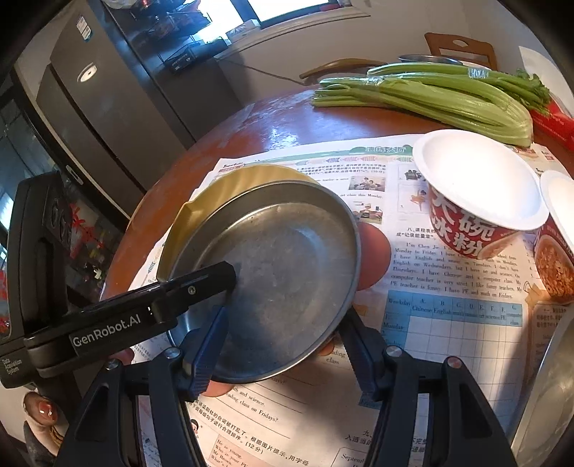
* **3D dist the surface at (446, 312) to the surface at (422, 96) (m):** 0.278
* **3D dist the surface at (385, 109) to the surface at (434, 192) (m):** 0.270
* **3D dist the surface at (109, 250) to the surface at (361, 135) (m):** 1.834
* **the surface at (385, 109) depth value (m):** 0.278
